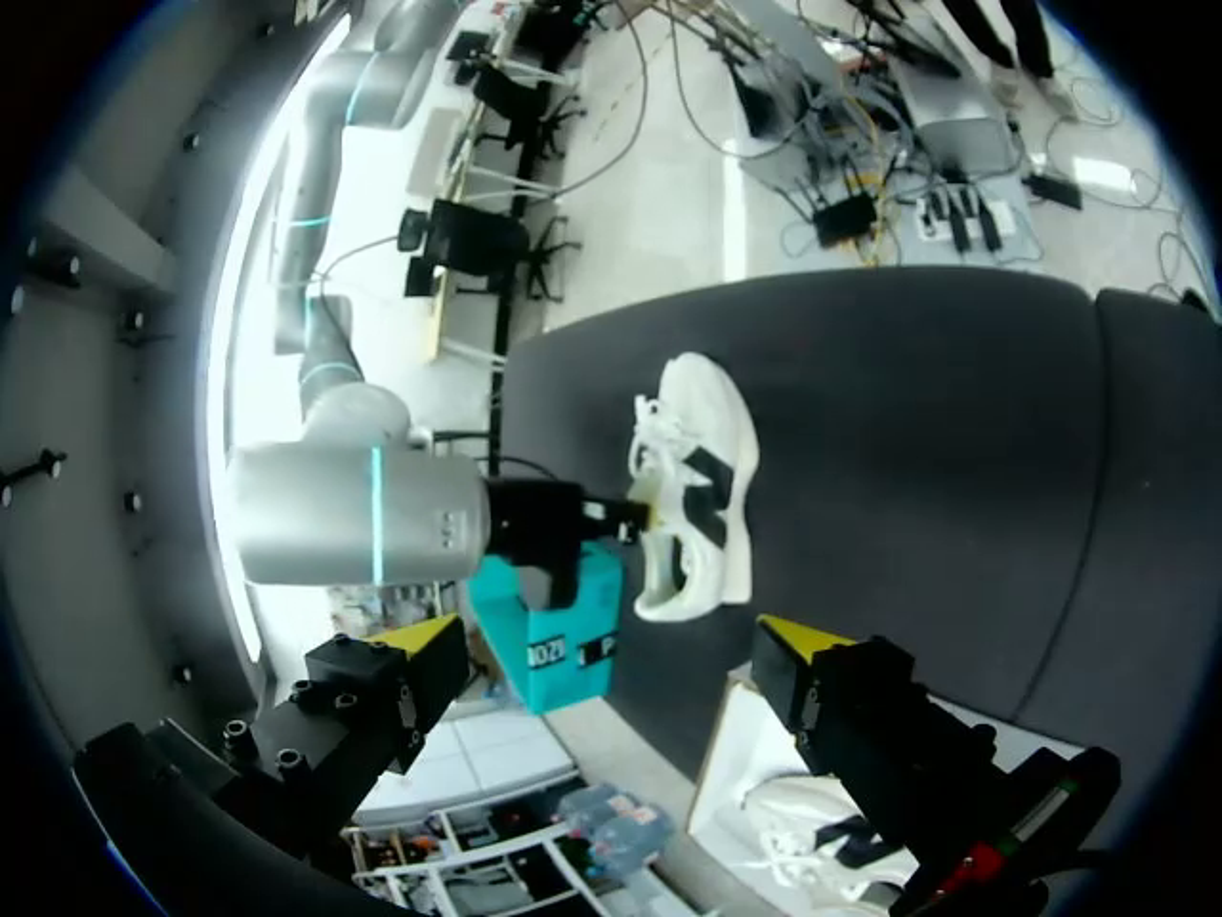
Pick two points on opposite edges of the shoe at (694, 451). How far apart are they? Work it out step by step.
True span ≈ 28.2 cm
Edge pixels: (694, 354), (694, 618)
Apparent span = 618 - 354 = 264 px
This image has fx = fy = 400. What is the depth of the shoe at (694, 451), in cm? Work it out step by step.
Depth = focal length · true span / apparent span = 400 · 28.2 / 264 = 42.7 cm
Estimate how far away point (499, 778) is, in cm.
228.3
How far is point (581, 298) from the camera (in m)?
2.20
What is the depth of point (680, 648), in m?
0.52
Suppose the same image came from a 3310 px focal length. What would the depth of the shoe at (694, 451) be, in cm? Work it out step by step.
Depth = focal length · true span / apparent span = 3310 · 28.2 / 264 = 353.6 cm
